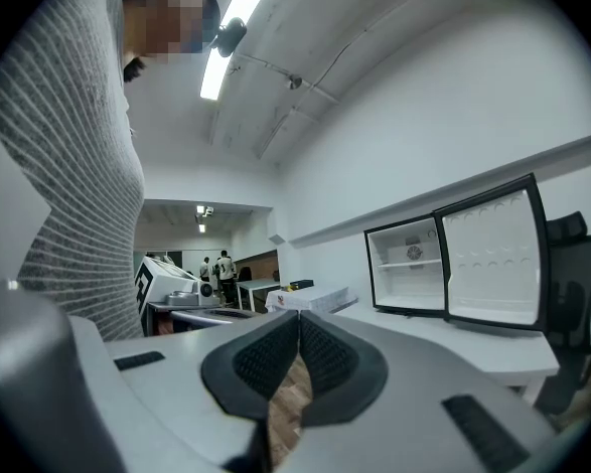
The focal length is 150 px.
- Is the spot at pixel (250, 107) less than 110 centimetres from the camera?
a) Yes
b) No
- b
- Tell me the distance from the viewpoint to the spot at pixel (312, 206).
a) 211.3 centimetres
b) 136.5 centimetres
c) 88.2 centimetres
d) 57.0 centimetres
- a
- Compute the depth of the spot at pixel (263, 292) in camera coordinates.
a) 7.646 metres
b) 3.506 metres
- b
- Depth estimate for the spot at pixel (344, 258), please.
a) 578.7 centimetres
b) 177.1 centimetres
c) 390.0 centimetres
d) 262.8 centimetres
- b
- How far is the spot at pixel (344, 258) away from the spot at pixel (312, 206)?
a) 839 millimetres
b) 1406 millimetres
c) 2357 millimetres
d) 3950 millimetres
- a
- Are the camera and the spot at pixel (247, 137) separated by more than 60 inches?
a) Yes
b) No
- a
